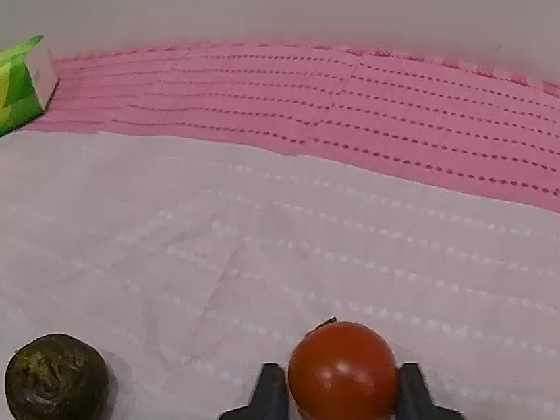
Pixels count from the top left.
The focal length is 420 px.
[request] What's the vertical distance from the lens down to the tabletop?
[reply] around 0.122 m
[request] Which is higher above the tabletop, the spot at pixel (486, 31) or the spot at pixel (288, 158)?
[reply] the spot at pixel (486, 31)
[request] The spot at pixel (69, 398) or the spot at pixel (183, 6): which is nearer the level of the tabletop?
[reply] the spot at pixel (69, 398)
